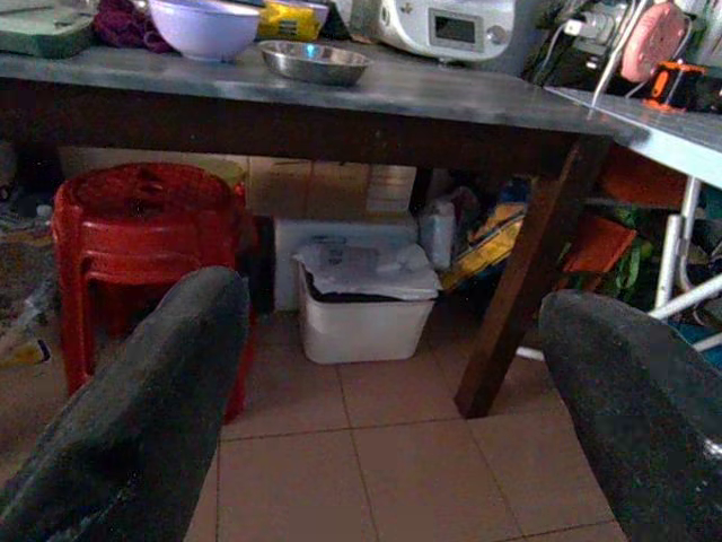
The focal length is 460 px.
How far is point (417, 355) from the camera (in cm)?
124.7
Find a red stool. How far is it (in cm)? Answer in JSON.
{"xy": [133, 225], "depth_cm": 73.2}
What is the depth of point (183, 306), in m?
0.08
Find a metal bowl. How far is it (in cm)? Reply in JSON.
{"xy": [311, 62], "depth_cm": 56.8}
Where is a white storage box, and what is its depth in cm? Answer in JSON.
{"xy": [375, 330], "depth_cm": 111.9}
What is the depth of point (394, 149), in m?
0.66
